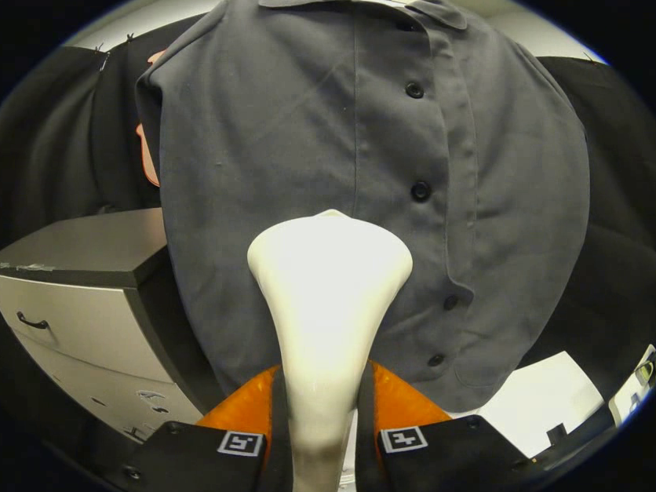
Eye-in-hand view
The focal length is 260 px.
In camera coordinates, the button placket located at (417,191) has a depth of 179 mm.
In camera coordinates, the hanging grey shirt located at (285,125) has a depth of 166 mm.
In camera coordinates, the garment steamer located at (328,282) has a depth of 134 mm.
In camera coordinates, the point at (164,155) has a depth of 140 mm.
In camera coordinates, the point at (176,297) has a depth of 222 mm.
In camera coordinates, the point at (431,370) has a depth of 220 mm.
